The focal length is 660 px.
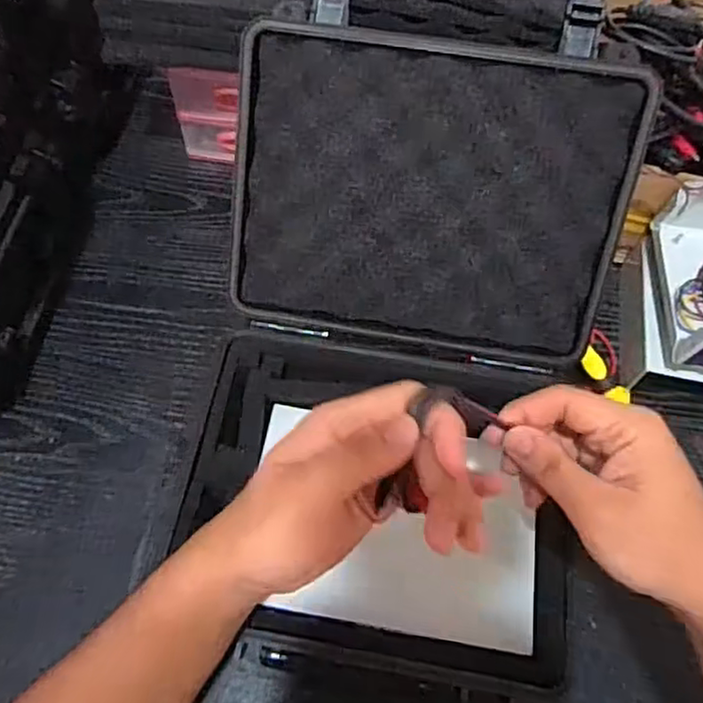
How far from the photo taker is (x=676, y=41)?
0.572 meters

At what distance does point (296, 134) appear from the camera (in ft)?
1.534

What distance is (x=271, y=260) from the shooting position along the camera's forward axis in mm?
506

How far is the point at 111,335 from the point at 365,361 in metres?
0.259

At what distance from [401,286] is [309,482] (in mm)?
256

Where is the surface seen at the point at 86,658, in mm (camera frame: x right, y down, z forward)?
(-142, 164, 361)

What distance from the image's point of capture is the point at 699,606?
0.335m

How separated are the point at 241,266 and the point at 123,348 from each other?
177 mm

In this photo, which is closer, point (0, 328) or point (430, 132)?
point (430, 132)

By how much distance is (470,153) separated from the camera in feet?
1.517

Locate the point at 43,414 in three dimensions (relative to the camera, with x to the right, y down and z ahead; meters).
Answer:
(-0.272, 0.055, 0.581)

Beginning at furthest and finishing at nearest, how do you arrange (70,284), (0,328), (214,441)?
(70,284), (0,328), (214,441)

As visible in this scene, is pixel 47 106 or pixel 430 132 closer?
pixel 430 132

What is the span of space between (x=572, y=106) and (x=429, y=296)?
0.167m

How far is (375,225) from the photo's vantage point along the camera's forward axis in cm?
49.4

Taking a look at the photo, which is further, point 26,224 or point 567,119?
point 26,224

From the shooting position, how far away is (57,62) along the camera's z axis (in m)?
0.587

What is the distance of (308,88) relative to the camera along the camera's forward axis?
17.83 inches

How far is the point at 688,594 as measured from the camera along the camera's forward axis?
335 mm

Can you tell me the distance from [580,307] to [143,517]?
0.386m

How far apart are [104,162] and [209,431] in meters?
0.370

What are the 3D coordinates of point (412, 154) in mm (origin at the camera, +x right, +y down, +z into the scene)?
(44, -142, 469)

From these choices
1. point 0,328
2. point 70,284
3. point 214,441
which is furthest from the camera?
point 70,284
